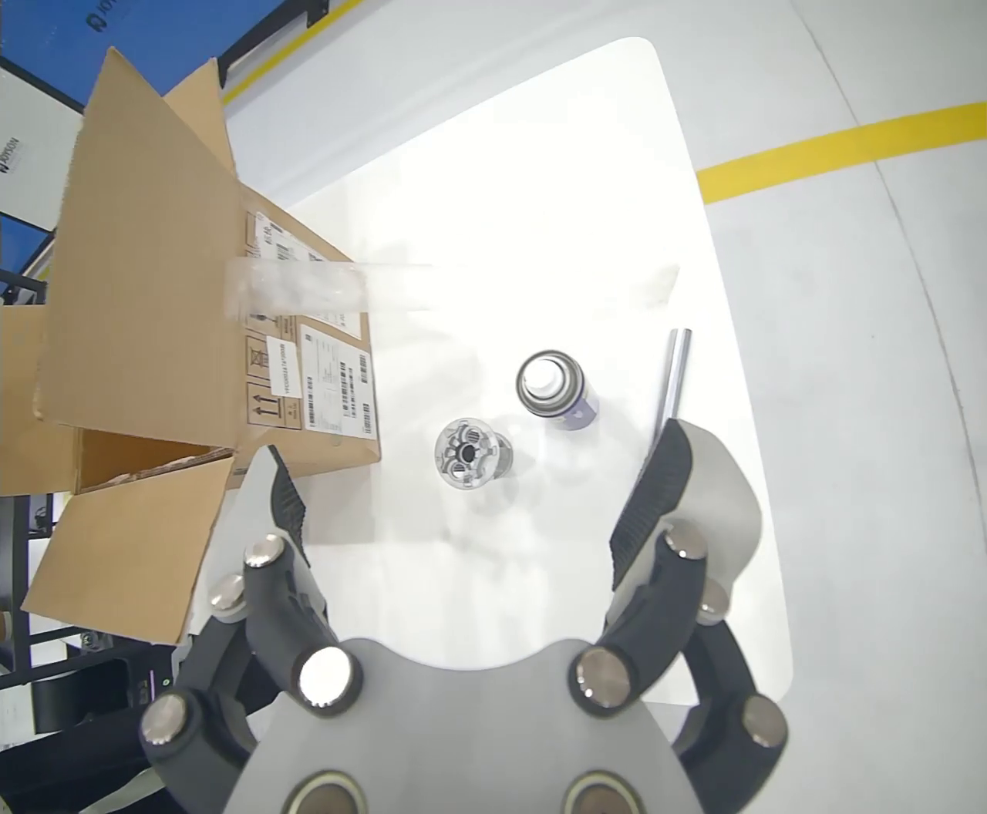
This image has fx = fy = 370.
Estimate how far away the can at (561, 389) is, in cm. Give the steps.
Real size ≈ 4.3 cm
Endpoints: (526, 409), (585, 377)
Size in the image = √((585 - 526)² + (409 - 377)²) = 67 px
Distance from the camera = focal length · real size / size in the image = 370 · 4.3 / 67 = 23.7 cm
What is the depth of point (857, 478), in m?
0.67
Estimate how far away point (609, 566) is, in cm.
29.8
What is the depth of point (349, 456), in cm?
36.6
